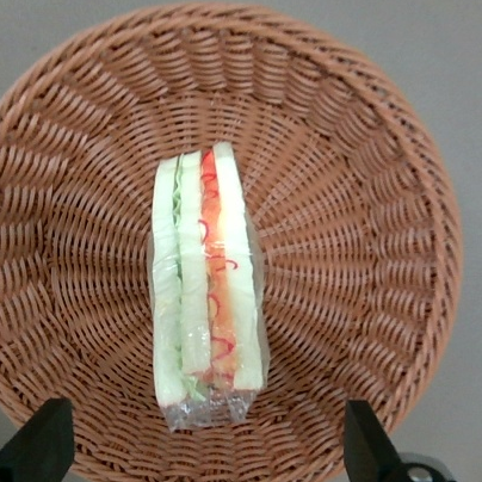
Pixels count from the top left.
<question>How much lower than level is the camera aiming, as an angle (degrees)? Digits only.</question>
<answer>85</answer>
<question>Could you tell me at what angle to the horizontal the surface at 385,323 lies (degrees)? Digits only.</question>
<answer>64</answer>
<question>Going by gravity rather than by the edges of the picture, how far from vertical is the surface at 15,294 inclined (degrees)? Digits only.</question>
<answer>30</answer>
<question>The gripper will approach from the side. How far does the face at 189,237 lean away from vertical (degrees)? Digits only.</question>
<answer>60</answer>
